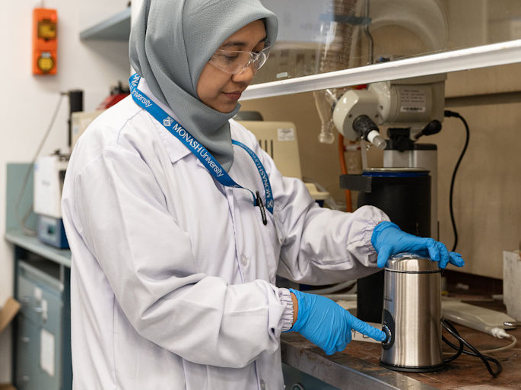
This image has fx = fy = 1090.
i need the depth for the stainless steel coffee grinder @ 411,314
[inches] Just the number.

69.2

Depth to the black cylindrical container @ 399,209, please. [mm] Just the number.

2013

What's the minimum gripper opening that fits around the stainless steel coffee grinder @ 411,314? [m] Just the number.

0.094

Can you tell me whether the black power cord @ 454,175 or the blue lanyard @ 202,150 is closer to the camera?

blue lanyard

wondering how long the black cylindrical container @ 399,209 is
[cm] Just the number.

29.0

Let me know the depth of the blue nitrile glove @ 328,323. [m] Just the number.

1.710

